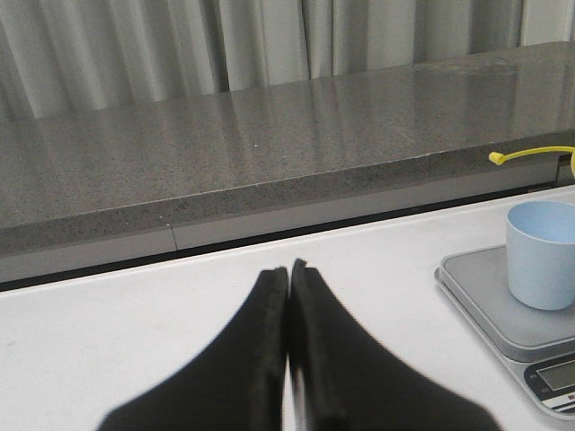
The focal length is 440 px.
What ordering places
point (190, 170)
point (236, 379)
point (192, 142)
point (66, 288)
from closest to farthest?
1. point (236, 379)
2. point (66, 288)
3. point (190, 170)
4. point (192, 142)

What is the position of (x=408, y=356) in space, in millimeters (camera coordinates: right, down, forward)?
(117, 156, 432)

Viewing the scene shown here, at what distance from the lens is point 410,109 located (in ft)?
2.69

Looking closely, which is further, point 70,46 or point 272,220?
point 70,46

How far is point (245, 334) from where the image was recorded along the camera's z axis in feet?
0.28

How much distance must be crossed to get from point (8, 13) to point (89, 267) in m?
0.70

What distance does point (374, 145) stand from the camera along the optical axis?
2.225 feet

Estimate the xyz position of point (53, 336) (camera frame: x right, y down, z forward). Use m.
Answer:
(-0.271, 0.162, 0.512)

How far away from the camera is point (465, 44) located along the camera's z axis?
1210 millimetres

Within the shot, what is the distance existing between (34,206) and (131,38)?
60.9cm

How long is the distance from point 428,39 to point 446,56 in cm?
7.0

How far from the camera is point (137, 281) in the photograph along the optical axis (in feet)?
1.94

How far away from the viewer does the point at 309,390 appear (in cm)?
7.5

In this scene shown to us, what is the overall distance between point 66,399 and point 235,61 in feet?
2.92

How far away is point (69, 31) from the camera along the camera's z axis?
1026 millimetres

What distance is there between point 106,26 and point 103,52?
0.199 feet

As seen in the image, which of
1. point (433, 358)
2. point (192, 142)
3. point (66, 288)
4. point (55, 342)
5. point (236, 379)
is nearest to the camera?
point (236, 379)

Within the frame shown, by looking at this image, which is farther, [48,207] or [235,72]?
[235,72]

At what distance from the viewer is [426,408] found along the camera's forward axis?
6.0cm

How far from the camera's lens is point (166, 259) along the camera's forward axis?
635mm

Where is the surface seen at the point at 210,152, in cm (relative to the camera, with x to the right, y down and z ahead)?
(-13.0, -7.3, 73.7)

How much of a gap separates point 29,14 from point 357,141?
0.82 m
